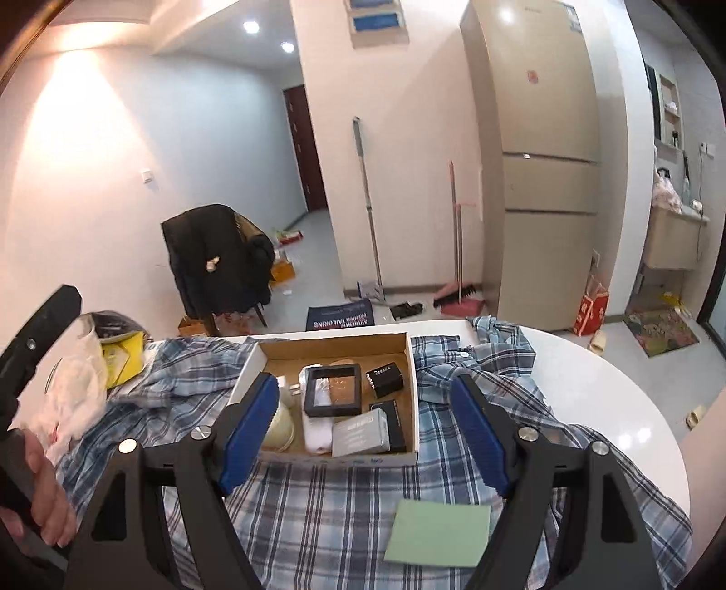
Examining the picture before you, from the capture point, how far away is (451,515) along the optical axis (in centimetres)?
20.4

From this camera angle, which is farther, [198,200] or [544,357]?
[198,200]

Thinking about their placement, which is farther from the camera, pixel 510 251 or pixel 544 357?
pixel 510 251

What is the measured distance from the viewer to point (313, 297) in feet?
6.843

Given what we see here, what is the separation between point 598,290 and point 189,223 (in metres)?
2.331

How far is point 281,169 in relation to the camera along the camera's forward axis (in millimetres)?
3542

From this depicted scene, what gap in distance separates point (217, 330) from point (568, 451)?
208.1 centimetres

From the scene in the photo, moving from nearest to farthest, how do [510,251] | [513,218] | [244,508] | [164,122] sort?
[244,508] < [513,218] < [510,251] < [164,122]

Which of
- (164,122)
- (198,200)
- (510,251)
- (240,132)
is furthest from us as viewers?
(240,132)

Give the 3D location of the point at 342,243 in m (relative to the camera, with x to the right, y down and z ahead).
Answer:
(-0.124, -0.384, 1.781)

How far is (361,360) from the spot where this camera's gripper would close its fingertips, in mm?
286

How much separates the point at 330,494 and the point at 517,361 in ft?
0.928

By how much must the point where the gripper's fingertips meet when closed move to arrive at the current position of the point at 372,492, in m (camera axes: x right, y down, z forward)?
(0.010, 0.163, 0.116)

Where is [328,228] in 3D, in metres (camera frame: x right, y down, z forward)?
(-0.424, -0.955, 3.469)

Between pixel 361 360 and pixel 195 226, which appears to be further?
pixel 195 226

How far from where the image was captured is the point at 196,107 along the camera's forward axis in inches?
70.13

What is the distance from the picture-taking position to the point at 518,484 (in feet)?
0.169

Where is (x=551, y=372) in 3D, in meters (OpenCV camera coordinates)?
(0.277, 0.102, 0.330)

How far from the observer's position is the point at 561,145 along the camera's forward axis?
80.0cm

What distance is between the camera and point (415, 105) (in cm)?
123.8

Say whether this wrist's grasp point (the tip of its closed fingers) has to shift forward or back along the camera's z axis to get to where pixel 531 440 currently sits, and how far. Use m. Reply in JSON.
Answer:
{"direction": "back", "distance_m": 0.064}

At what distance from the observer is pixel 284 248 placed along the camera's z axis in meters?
3.115

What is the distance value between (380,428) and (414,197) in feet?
4.898

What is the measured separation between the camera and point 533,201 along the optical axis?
98.1 cm

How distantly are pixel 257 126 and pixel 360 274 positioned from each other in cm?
260.7

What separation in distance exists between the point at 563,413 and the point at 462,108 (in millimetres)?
1548

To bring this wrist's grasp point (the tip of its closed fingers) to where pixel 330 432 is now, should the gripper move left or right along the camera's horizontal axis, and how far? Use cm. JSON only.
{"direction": "left", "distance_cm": 3.8}
